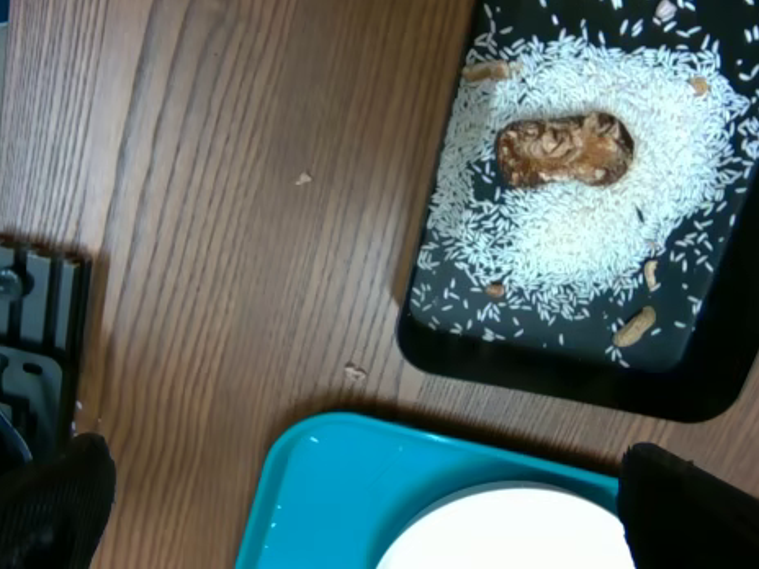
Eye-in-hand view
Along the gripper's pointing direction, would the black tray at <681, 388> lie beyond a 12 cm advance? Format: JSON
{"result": true}

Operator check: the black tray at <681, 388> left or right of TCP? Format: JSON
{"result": "right"}

